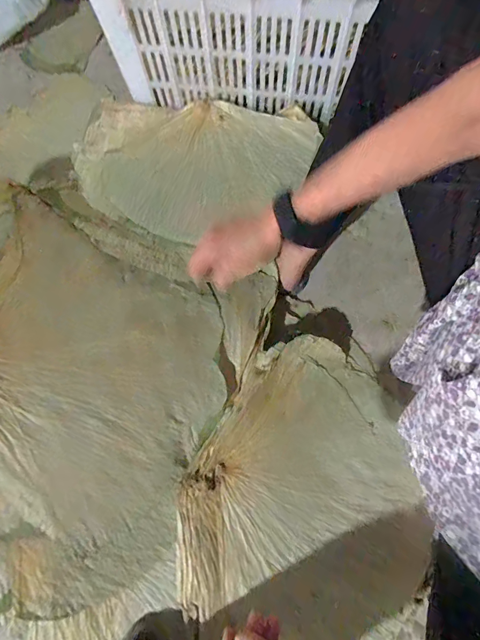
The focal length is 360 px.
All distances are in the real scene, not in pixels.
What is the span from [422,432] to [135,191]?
20.88 inches

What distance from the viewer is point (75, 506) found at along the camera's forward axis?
0.461 metres

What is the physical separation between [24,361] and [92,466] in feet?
0.532

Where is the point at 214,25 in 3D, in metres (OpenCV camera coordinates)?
(-0.035, -0.407, 0.499)

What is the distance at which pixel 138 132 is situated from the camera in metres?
0.610

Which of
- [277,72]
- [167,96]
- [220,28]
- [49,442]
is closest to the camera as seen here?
[49,442]

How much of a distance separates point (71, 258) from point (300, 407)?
419mm

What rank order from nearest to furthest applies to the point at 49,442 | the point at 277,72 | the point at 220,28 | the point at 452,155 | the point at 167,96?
1. the point at 452,155
2. the point at 49,442
3. the point at 220,28
4. the point at 277,72
5. the point at 167,96

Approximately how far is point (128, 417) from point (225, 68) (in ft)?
1.781

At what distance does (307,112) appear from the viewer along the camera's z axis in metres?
0.609

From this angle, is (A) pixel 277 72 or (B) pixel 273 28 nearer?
(B) pixel 273 28

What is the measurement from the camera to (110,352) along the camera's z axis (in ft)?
1.650

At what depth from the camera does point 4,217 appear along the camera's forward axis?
1.711 ft

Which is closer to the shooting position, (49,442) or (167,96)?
(49,442)

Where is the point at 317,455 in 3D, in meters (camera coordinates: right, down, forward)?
(0.125, 0.218, 0.578)

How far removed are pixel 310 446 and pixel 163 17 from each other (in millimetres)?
665

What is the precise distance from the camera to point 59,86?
2.894 feet

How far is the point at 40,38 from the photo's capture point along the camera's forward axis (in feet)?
2.881

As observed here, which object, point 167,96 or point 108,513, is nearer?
point 108,513

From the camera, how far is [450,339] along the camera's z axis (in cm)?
34.1

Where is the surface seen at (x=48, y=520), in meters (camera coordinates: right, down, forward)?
(-0.245, 0.256, 0.461)

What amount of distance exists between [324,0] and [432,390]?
19.13 inches

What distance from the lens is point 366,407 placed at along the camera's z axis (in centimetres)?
61.5
